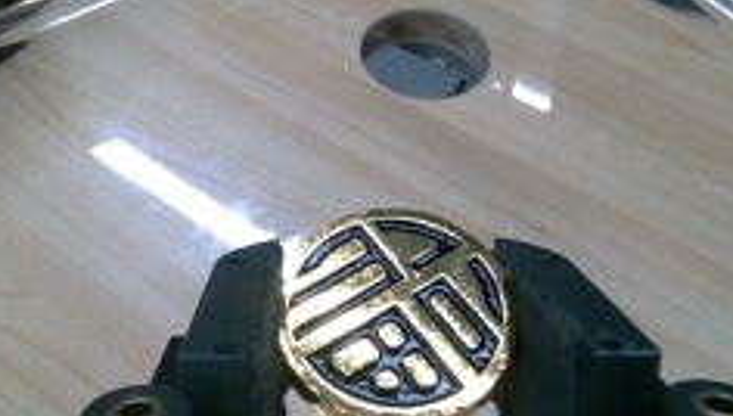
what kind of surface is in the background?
it's a shiny, light wood-look surface with a round hole in it.

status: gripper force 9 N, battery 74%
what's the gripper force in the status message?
the gripper force is 9 N.

Let me know the depth of the spot at (315, 280).
9.6 cm

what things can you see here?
gripper jaws, a round gold and black piece, a wood-look surface with a round hole

At what distance from the camera does the tabletop @ (427, 51) appear?
26.8 cm

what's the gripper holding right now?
it's holding a round gold and black piece with a raised pattern.

Can you tell how far the round gold-and-black knob @ (396, 324) is from the camera?
9.1 cm

